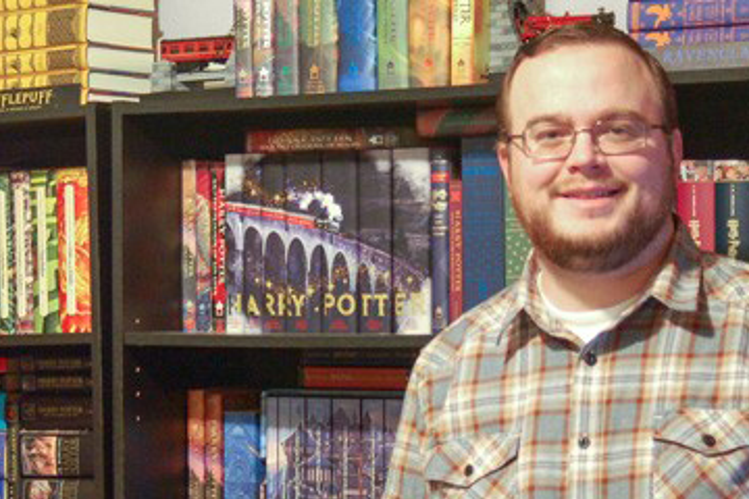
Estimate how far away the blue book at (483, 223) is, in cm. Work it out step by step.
Opposite edges: (483, 138), (484, 300)
Actual span: about 23.4 cm
Span in pixels = sqrt((484 - 483)^2 + (300 - 138)^2) = 162 px
Focal length: about 2020 px
Depth = focal length * actual span / span in pixels = 2020 * 23.4 / 162 = 291.8 cm
